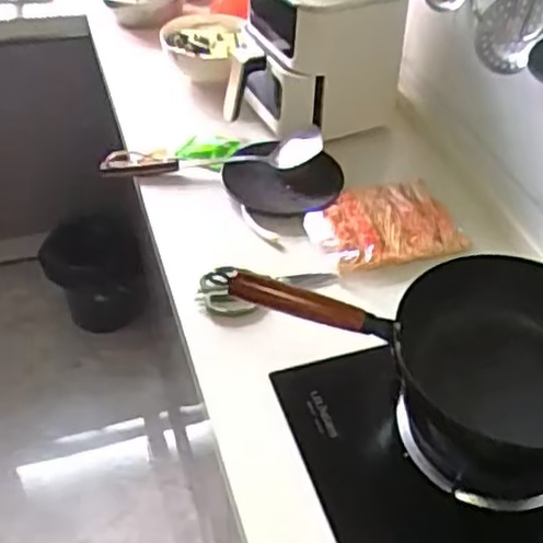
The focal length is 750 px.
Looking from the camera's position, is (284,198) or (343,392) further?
(284,198)

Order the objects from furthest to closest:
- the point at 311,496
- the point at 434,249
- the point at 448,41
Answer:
the point at 448,41 → the point at 434,249 → the point at 311,496

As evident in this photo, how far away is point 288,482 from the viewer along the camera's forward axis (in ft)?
2.98

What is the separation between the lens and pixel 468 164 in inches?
51.08

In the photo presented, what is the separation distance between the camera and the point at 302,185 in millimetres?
1342

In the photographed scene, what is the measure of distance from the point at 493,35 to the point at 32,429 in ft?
4.96

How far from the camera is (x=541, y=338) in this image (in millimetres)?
907

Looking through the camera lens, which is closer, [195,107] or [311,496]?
[311,496]

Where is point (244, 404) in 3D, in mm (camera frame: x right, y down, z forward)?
(-36, 180, 1027)

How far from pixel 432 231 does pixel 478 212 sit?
0.13m

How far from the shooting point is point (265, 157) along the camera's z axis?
4.442 feet

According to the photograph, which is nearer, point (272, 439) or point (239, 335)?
point (272, 439)

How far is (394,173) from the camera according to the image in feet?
4.78

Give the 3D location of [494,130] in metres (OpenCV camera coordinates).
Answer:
(0.361, -0.228, 1.183)

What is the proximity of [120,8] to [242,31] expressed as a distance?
0.41m

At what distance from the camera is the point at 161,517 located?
5.940ft

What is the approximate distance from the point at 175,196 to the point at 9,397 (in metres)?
1.07

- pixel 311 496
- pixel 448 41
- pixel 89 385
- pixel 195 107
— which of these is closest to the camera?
pixel 311 496

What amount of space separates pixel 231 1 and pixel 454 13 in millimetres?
477

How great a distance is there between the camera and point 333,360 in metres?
1.04

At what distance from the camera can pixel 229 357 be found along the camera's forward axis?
107.4 centimetres

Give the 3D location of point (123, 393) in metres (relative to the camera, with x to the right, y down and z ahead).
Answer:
(-0.410, 0.338, 2.124)

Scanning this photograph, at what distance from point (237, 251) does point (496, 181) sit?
450mm
